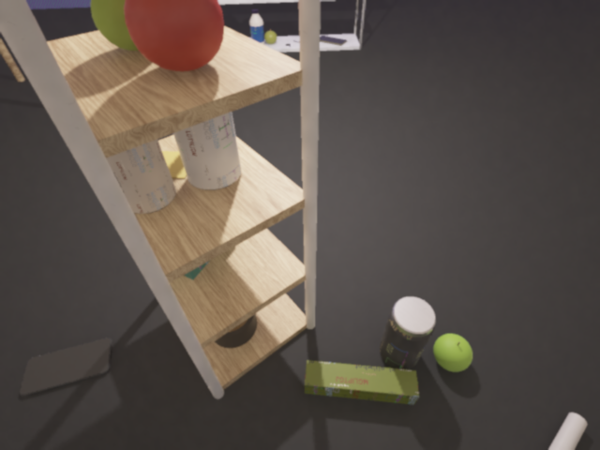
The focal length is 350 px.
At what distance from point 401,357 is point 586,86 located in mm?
1470

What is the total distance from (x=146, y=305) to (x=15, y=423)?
271mm

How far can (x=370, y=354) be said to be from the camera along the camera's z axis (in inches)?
25.70

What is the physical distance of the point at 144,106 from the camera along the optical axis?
0.941 ft

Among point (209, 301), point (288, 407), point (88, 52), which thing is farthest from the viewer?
point (288, 407)

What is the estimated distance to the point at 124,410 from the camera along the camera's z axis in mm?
596

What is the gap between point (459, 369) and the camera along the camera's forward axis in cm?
59.9

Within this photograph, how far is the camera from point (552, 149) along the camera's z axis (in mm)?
1096

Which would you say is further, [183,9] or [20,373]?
[20,373]

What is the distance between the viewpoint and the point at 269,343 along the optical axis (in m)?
0.657

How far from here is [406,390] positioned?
0.569 metres

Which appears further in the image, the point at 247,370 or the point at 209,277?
the point at 247,370

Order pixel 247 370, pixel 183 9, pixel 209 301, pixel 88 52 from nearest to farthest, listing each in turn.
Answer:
pixel 183 9 < pixel 88 52 < pixel 209 301 < pixel 247 370

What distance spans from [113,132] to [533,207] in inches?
39.32

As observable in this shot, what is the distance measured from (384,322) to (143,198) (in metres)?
0.507

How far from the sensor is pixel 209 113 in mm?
296

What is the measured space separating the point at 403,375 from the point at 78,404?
0.560 metres

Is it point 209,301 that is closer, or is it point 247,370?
point 209,301

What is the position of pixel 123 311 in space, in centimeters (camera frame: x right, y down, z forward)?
(-36.8, 18.1, 72.8)

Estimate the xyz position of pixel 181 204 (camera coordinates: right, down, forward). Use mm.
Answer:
(-151, -26, 445)

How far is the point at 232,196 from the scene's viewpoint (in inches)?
17.90

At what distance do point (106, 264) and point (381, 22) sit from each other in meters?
1.938

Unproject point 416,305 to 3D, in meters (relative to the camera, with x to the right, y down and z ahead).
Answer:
(0.189, 0.130, 0.565)
